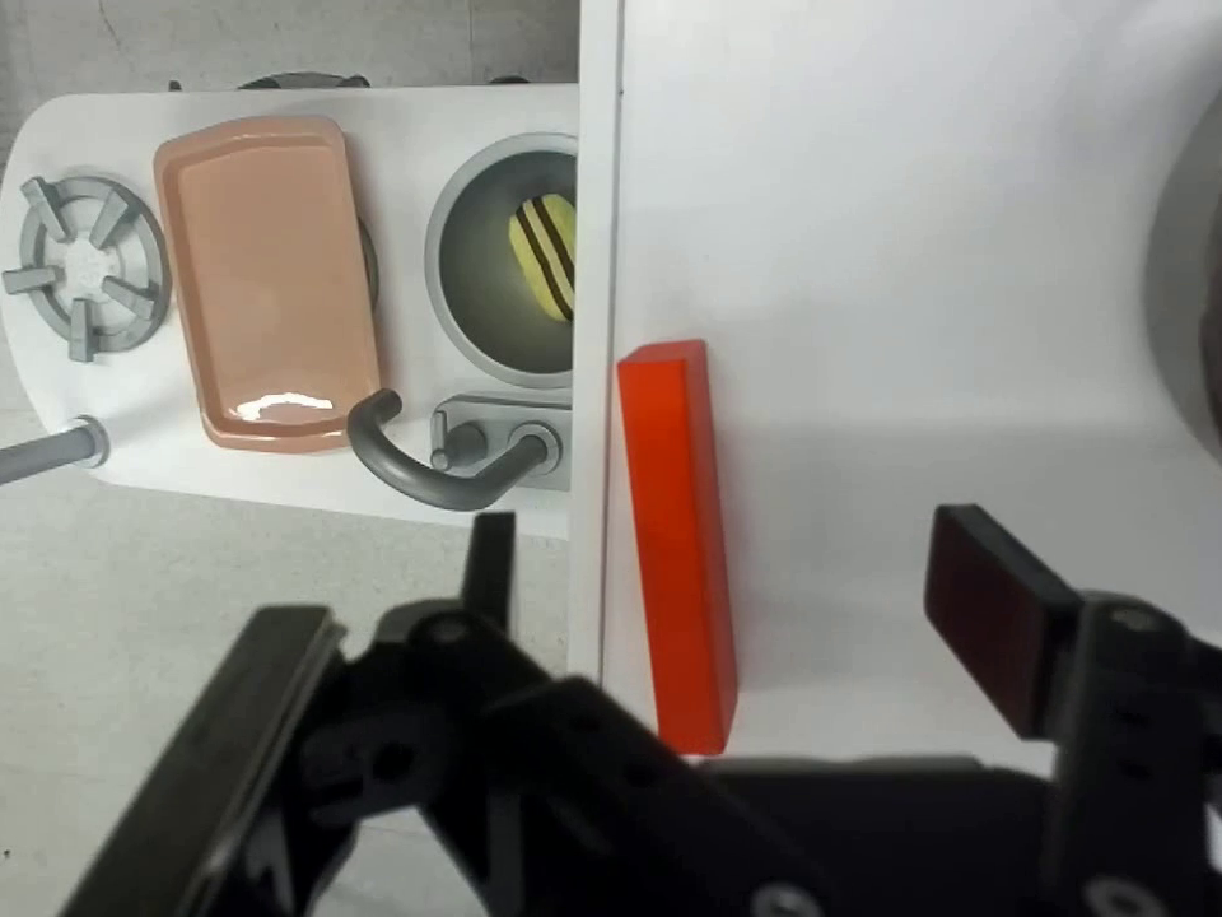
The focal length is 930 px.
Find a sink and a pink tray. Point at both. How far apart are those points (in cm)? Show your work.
Sink: pixel (502, 344), depth ~ 64.8 cm
Pink tray: pixel (274, 280), depth ~ 65.8 cm
Offset across the image ~ 16.8 cm
Depth offset = 65.8 - 64.8 = 1.0 cm
Distance = sqrt(offset across the image**2 + depth offset**2) = sqrt(16.8**2 + 1.0**2) = 16.8 cm
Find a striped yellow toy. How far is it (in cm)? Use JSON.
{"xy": [547, 256], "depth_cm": 63.9}
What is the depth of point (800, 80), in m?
0.21
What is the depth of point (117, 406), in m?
0.75
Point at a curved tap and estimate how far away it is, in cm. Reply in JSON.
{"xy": [439, 484], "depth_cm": 50.2}
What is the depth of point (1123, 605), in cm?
12.7
